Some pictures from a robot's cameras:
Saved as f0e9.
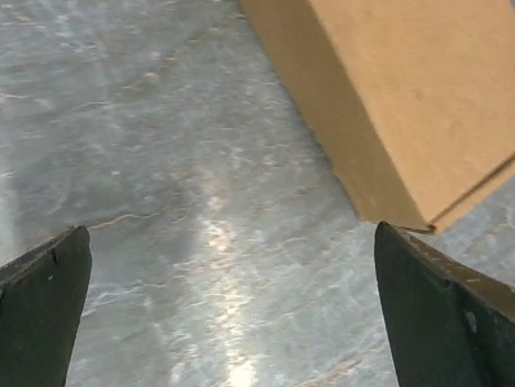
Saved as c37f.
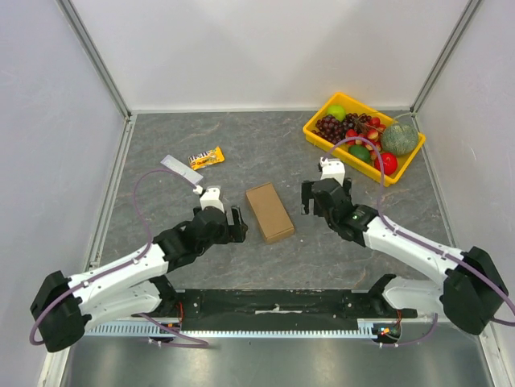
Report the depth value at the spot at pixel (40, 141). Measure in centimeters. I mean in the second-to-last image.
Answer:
About 20.7 cm.
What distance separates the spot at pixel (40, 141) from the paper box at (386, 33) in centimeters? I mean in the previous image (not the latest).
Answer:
It's about 14.9 cm.
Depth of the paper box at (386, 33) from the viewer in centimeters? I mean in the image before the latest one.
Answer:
It's 20.5 cm away.
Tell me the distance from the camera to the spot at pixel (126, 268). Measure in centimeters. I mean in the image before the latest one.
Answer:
22.3 cm, roughly.
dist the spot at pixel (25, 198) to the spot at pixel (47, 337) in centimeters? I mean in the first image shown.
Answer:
approx 10.8 cm
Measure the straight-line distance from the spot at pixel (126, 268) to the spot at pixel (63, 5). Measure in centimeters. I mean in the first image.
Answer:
My estimate is 11.6 cm.
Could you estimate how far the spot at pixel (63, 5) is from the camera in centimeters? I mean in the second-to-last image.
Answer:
Depth: 20.8 cm.
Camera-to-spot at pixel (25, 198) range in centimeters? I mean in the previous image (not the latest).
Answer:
Estimated at 20.7 cm.
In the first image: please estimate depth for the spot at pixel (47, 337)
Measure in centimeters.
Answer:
That's 11.4 cm.
